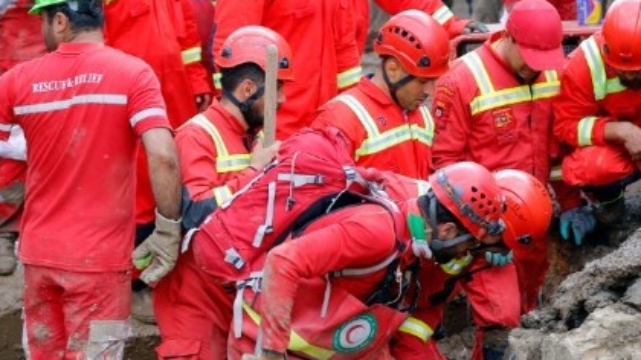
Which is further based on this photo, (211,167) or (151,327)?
(151,327)

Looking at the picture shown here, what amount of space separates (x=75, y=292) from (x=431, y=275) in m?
1.50

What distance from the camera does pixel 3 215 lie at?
341 inches

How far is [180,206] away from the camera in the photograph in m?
6.21

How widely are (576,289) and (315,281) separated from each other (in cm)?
116

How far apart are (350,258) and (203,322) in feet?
3.33

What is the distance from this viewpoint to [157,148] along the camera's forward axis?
609 cm

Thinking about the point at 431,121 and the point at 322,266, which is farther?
the point at 431,121

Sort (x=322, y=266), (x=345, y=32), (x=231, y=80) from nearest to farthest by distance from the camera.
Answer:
(x=322, y=266) → (x=231, y=80) → (x=345, y=32)

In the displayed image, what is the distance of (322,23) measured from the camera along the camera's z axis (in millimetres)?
7740

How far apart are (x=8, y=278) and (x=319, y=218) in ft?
11.5

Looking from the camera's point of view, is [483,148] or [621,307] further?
[483,148]

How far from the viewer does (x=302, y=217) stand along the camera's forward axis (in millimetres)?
5782

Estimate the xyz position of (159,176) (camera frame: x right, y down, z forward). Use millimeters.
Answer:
(-650, -15, 6095)

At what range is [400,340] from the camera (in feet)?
21.2

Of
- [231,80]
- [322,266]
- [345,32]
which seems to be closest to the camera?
[322,266]

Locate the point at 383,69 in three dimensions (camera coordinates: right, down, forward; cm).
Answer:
(29, -51, 686)

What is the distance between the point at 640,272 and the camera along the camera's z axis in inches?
239

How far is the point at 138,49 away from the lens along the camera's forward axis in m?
7.89

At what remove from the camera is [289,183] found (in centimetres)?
580

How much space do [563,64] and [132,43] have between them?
88.9 inches

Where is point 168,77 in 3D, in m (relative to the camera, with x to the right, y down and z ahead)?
(-0.80, -0.55, 8.00)

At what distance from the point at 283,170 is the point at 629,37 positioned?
7.25 ft
